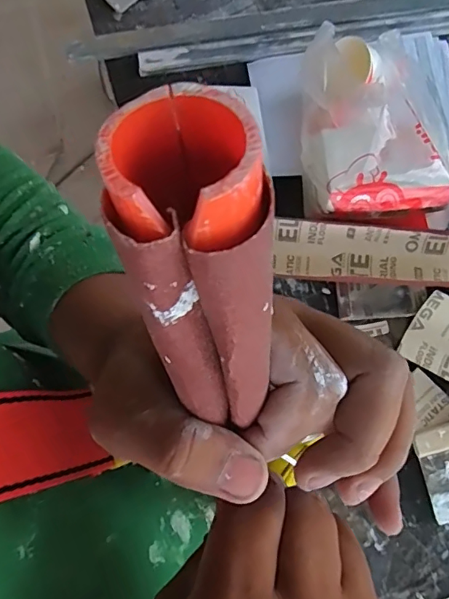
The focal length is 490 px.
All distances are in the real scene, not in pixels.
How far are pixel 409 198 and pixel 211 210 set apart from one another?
0.587 metres

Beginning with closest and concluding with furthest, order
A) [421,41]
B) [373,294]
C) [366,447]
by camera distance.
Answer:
[366,447] → [373,294] → [421,41]

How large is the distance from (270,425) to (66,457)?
4.98 inches

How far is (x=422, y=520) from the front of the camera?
61.0cm

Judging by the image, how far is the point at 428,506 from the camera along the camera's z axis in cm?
61.2

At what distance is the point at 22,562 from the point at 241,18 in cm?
81.5

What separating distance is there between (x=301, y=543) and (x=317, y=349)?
0.073 m

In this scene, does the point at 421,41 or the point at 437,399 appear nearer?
the point at 437,399

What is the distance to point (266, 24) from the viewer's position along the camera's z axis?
778 mm

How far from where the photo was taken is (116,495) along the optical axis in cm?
27.1

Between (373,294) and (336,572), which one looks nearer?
(336,572)

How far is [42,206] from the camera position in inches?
11.81

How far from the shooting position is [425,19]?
752 mm

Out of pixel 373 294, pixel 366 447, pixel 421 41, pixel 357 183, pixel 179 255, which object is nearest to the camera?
pixel 179 255

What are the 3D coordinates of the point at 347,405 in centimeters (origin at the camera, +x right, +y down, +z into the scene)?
(4.2, 3.6, 16.6)

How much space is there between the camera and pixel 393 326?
0.670 metres

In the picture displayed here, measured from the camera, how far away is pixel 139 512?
0.278 metres

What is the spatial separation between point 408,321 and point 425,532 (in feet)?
0.891

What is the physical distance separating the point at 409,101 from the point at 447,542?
22.24 inches

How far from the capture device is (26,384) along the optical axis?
242 millimetres

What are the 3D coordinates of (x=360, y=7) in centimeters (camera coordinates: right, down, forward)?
(21.6, -45.8, 76.2)

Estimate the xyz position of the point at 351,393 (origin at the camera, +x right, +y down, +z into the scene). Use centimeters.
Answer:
(4.4, 3.2, 16.6)

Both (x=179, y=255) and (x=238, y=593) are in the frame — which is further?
(x=238, y=593)
